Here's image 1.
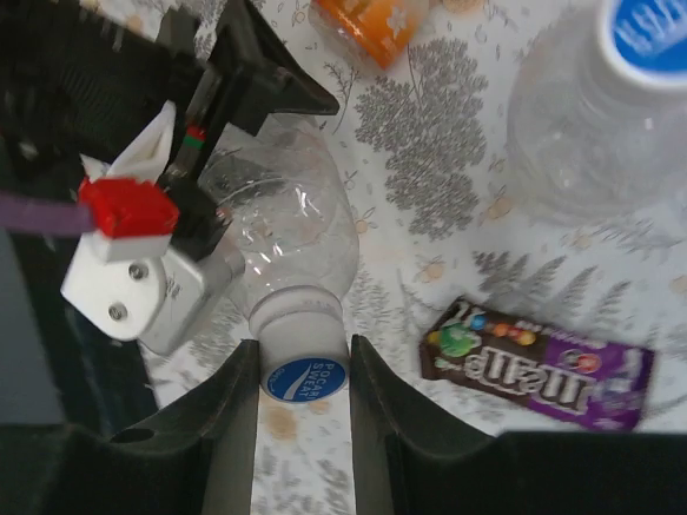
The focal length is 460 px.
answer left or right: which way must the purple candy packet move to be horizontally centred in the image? left
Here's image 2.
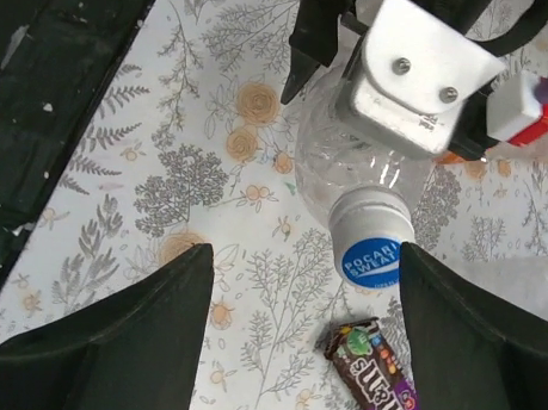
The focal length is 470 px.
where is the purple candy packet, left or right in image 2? right
